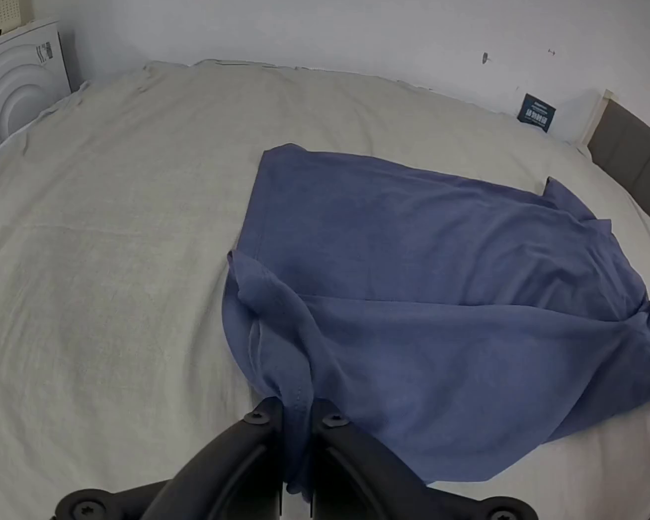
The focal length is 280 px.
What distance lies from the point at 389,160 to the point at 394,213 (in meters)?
0.114

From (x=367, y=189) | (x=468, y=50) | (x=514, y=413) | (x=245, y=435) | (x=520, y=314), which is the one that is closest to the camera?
(x=245, y=435)

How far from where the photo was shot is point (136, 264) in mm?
204

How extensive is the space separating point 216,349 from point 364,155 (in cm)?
28.5

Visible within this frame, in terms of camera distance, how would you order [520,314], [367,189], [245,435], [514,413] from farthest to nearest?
[367,189]
[520,314]
[514,413]
[245,435]

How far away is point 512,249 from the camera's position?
264 millimetres

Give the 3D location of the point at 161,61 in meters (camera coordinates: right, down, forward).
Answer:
(-0.593, -0.764, 0.776)

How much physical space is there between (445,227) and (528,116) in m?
1.082

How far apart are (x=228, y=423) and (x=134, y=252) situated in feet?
0.547

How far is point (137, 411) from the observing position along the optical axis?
0.136 m

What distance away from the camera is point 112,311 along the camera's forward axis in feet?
0.572

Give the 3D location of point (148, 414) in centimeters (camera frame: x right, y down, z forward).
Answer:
(-11.0, 9.7, 13.6)

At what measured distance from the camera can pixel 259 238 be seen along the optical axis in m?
0.236

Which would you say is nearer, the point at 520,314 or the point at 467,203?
the point at 520,314

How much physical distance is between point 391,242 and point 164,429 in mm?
226

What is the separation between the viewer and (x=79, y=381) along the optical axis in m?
0.135

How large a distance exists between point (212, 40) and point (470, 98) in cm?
94.5

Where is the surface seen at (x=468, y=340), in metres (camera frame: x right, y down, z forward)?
(0.107, 0.058, 0.188)

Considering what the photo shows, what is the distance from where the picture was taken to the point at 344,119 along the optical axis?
0.433 meters

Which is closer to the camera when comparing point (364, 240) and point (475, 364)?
point (475, 364)

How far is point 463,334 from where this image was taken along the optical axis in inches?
7.49

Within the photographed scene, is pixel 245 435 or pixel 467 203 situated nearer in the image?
pixel 245 435

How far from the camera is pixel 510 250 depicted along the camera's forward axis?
26.3 centimetres
